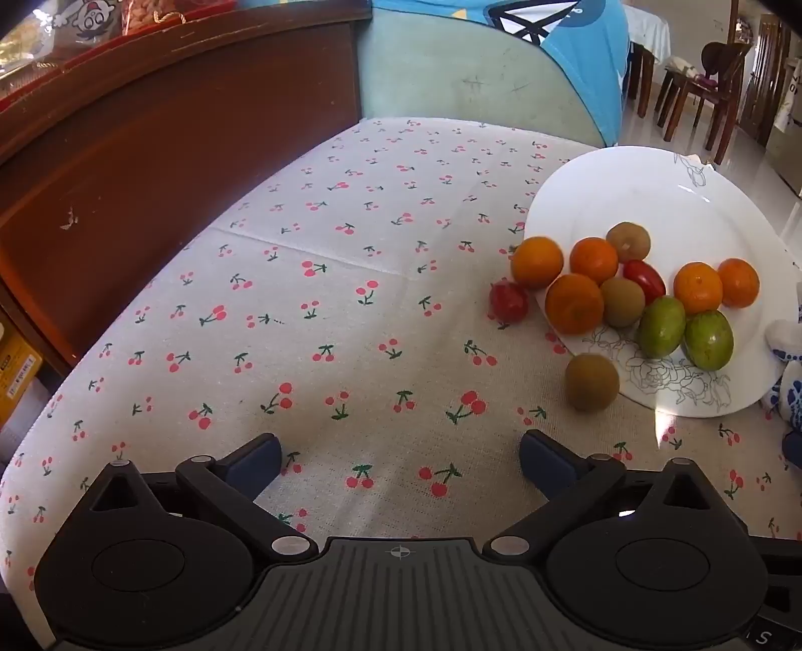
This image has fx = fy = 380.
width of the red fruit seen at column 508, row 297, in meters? 0.021 m
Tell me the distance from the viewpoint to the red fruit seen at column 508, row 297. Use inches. 7.6 in
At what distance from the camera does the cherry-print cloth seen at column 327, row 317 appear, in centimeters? 20.0 cm
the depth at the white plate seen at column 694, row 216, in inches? 6.6 in
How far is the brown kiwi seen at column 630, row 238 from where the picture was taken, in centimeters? 18.1 cm
